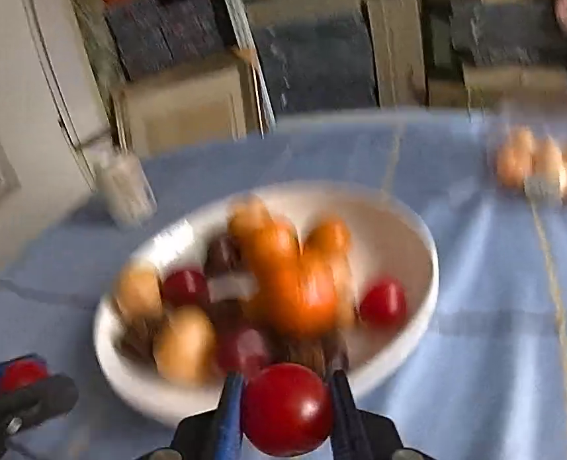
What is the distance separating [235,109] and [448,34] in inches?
30.41

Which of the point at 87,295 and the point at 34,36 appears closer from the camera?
the point at 87,295

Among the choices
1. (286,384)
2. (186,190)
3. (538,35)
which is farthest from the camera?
(538,35)

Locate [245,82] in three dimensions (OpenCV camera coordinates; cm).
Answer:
(-12.8, -50.2, 131.0)

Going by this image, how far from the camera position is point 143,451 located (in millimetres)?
218

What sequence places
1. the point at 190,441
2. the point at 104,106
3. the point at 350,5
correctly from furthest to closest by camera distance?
the point at 104,106 → the point at 350,5 → the point at 190,441

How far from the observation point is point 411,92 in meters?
1.255

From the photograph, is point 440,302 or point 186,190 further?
point 186,190

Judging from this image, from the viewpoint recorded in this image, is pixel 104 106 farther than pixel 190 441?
Yes

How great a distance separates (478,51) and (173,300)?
1.181 m

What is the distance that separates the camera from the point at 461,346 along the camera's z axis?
0.232m

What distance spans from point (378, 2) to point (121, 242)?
110.7cm

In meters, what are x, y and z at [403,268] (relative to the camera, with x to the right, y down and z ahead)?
(0.086, 0.026, 0.284)

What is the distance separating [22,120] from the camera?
1.235 metres

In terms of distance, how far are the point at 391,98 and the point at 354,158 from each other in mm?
897

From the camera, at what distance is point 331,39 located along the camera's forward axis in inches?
48.75

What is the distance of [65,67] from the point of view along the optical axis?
4.449 feet

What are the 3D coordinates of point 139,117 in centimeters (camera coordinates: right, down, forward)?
(-56.2, -45.7, 149.6)

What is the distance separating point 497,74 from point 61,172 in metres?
1.560

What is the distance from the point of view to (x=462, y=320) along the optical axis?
0.250 meters

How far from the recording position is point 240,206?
35.6 cm

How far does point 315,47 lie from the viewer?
1269 mm

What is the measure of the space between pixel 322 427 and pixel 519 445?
0.141 m
